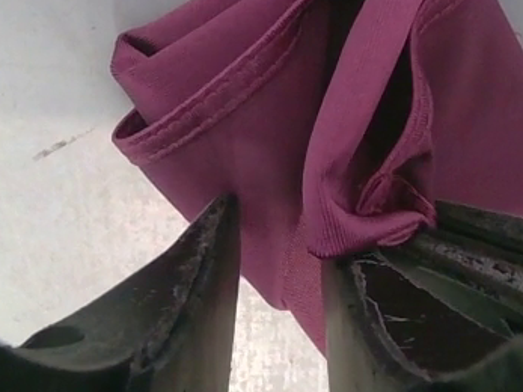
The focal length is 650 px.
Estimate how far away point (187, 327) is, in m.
0.081
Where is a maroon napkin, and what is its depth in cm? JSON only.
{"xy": [333, 86], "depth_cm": 11.4}
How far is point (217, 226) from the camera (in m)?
0.128
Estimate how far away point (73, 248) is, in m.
0.177
